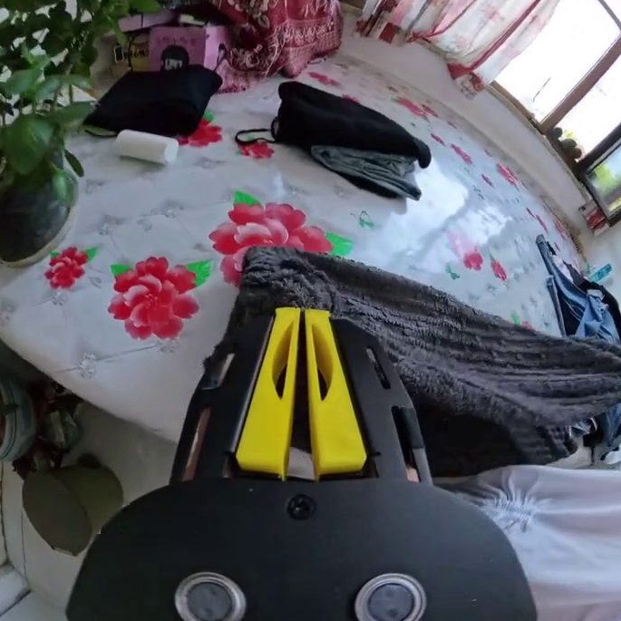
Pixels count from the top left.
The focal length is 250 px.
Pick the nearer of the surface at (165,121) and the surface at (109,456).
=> surface at (165,121)
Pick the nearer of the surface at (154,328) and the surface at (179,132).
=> surface at (154,328)
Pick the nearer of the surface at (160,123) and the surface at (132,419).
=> surface at (132,419)
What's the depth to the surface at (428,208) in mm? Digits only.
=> 599
